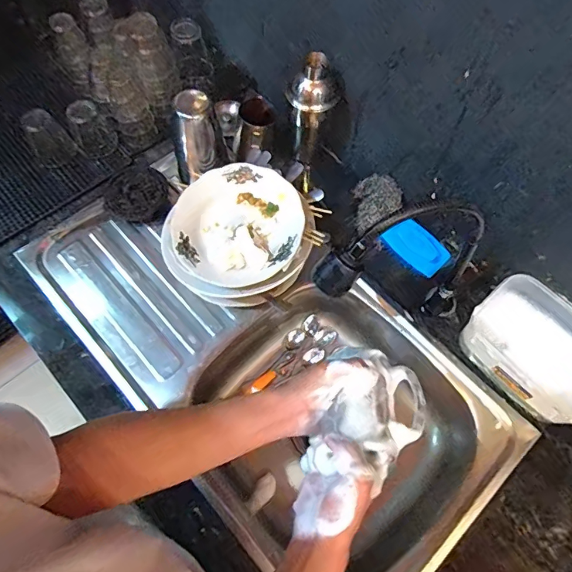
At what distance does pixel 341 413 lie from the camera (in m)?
0.461

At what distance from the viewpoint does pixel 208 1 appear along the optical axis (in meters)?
0.802

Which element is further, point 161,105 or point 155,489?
point 161,105

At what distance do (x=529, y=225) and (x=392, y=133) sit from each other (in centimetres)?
24.6

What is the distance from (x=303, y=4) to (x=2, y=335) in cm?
134.2

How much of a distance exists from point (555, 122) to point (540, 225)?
146mm

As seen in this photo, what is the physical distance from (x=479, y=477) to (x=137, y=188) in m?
0.692

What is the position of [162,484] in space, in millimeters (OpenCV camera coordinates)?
(-123, 197, 438)

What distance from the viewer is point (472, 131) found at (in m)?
0.585

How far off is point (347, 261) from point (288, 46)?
0.553m

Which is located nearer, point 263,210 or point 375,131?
point 263,210

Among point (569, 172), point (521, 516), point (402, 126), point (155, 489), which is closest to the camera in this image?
point (155, 489)

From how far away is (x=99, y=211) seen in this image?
0.742 metres

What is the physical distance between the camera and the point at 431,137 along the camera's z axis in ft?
2.122

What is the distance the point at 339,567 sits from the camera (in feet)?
1.290

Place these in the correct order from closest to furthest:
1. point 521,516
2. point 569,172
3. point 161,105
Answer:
point 569,172 < point 521,516 < point 161,105

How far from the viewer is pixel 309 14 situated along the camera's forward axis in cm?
78.6

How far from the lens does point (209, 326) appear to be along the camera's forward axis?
2.226 ft

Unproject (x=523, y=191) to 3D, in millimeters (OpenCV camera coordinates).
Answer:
(311, -123, 578)

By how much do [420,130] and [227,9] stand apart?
0.441 meters

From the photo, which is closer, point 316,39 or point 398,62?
point 398,62

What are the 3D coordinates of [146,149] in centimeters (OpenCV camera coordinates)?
(-25.6, -25.2, 81.2)

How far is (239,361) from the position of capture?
74.7 cm
